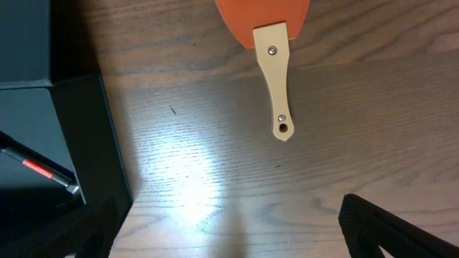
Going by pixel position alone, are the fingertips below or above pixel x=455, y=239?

Above

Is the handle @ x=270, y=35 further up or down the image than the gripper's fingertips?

Up

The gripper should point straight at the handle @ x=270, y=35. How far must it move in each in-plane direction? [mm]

Right by 41 mm, up by 59 mm

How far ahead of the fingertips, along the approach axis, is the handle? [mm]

178 mm

